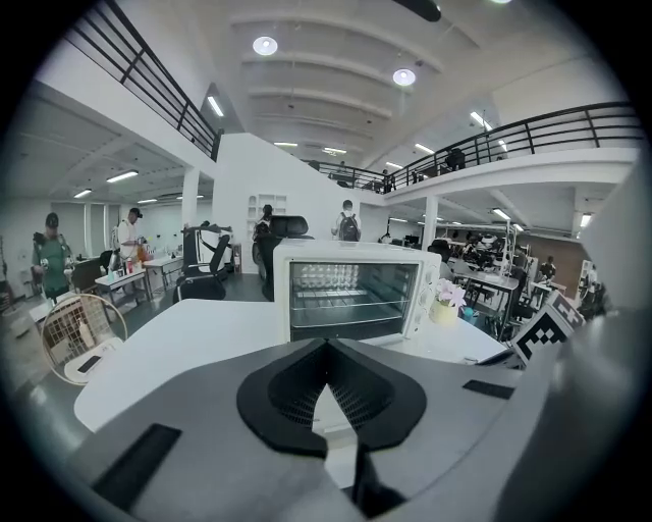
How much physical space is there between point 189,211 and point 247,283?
2.032 m

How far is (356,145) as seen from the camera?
6.627 m

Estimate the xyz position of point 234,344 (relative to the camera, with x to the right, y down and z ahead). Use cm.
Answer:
(-24.9, 22.8, 35.6)

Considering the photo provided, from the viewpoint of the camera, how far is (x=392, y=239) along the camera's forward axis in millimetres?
7234

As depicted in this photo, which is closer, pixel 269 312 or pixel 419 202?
pixel 269 312

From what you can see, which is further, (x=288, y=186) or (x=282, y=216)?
(x=288, y=186)

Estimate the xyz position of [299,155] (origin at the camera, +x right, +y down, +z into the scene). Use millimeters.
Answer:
(-1366, -5421, 6902)

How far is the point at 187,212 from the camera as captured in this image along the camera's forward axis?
8.307ft

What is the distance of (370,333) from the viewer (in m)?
0.384

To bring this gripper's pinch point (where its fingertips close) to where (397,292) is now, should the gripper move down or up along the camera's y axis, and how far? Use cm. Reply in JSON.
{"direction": "down", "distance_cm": 4.1}

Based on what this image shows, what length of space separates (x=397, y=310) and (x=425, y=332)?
0.573ft

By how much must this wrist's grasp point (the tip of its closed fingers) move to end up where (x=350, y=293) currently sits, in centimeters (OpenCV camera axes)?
(9.0, 7.0, 47.3)

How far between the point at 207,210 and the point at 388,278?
6.813m

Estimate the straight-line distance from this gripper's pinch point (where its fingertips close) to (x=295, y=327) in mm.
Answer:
261

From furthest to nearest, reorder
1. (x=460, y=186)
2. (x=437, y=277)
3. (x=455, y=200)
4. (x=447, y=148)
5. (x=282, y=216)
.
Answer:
(x=455, y=200), (x=447, y=148), (x=460, y=186), (x=282, y=216), (x=437, y=277)

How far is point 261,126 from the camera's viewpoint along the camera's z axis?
5.243 m

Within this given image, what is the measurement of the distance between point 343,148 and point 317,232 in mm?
5922

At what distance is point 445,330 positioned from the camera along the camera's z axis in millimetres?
454

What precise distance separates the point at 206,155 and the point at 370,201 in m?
5.583

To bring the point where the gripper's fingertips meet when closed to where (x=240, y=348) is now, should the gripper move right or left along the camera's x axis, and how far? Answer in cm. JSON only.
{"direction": "left", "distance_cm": 23.3}

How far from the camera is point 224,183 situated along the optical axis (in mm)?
3333

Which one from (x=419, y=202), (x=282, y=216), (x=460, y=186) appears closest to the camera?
(x=282, y=216)

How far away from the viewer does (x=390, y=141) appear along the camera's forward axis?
17.102 ft

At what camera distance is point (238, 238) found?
3585mm

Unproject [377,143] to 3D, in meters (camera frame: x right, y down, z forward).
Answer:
(2.443, -5.585, 6.013)

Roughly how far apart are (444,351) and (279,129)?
8513 millimetres

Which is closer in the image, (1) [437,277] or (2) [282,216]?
(1) [437,277]
